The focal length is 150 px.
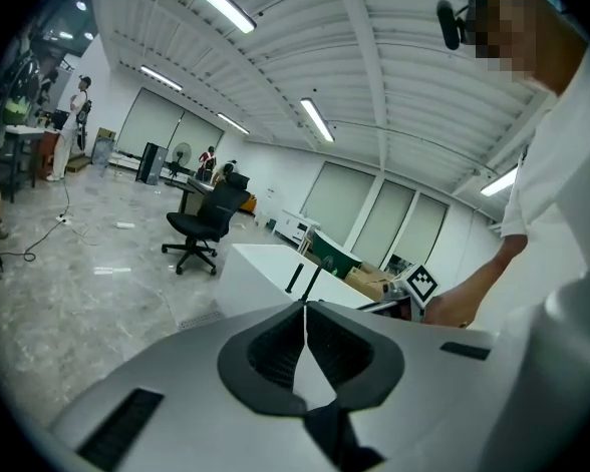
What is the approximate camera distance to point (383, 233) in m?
3.203

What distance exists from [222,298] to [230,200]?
42.69 inches

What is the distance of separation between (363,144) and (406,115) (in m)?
1.430

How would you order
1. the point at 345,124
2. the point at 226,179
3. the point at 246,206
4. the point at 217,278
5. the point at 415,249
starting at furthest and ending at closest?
1. the point at 246,206
2. the point at 415,249
3. the point at 345,124
4. the point at 226,179
5. the point at 217,278

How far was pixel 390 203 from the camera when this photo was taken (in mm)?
3148

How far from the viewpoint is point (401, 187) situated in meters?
3.026

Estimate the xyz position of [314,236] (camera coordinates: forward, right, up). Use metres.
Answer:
(3.455, 0.448, -0.001)

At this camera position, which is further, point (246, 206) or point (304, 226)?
point (246, 206)

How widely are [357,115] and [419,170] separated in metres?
1.888

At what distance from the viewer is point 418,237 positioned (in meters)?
2.769

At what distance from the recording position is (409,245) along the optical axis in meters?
2.863

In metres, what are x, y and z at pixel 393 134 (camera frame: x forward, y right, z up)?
(2.031, 1.717, 1.776)

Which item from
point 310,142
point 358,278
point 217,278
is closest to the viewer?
point 217,278

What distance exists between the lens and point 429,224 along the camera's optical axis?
104.28 inches

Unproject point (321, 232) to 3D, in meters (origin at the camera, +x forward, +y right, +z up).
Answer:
(3.603, 0.638, 0.071)

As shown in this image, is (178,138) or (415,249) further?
(178,138)

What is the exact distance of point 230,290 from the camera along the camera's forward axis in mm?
1106

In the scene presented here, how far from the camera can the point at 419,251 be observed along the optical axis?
2.746 meters

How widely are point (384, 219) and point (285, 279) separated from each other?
316.0cm

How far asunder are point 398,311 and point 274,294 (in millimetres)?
748

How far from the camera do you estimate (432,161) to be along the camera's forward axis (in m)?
2.047

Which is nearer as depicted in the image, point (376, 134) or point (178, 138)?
point (376, 134)

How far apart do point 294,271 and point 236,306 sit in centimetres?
52.2
